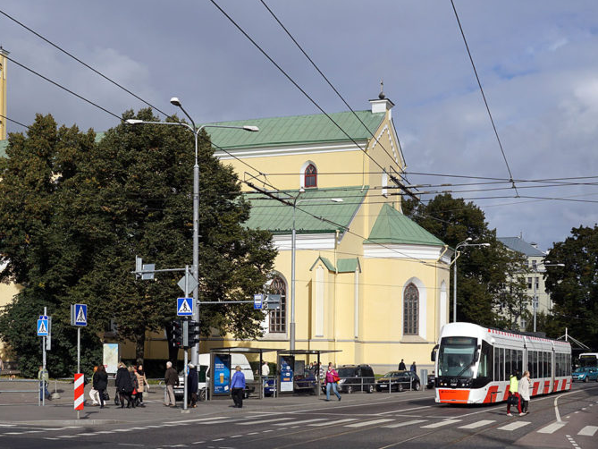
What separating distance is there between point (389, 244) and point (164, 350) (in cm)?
1632

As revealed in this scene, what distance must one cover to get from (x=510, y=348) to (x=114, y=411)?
16.3 m

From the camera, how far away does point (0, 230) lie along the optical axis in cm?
4775

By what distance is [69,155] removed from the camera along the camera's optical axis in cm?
4828

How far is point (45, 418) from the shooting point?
940 inches

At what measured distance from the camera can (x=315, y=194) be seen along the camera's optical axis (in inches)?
2347

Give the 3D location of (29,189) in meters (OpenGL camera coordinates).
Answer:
(-14.78, 1.94, -48.49)

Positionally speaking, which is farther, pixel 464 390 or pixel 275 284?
pixel 275 284

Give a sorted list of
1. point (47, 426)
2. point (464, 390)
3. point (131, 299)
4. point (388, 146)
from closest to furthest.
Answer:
point (47, 426)
point (464, 390)
point (131, 299)
point (388, 146)

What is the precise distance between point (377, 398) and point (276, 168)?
1047 inches

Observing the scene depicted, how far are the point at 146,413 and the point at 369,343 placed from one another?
3147 centimetres

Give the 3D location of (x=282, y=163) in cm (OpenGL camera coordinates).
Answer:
(-122, 441, -6341)

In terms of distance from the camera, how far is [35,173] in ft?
159

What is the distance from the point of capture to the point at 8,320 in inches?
1854

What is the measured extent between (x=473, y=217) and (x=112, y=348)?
1642 inches

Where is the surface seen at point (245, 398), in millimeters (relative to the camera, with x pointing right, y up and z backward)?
(-2199, -7140, -36439)

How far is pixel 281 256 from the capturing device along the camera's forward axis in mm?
56496

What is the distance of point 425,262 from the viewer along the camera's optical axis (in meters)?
58.1

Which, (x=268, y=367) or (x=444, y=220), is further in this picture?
(x=444, y=220)

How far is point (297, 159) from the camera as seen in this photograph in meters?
62.9

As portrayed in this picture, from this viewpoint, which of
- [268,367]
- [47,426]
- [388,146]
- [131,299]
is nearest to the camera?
[47,426]

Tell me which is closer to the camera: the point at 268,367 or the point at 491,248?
the point at 268,367

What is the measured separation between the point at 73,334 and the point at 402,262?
22094 mm
